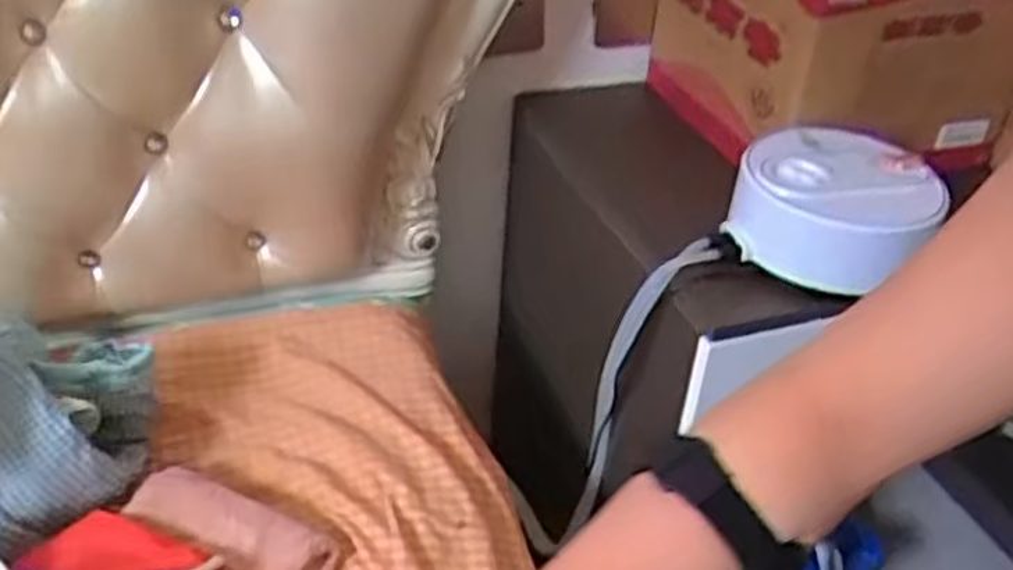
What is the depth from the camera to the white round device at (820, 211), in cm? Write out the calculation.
Opposite edges: (727, 211), (948, 211)
Physical size across the line of sight ≈ 22.9 cm
Apparent size = 948 - 727 = 221 px
Focal length ≈ 980 px
Depth = focal length · physical size / apparent size = 980 · 22.9 / 221 = 101.5 cm
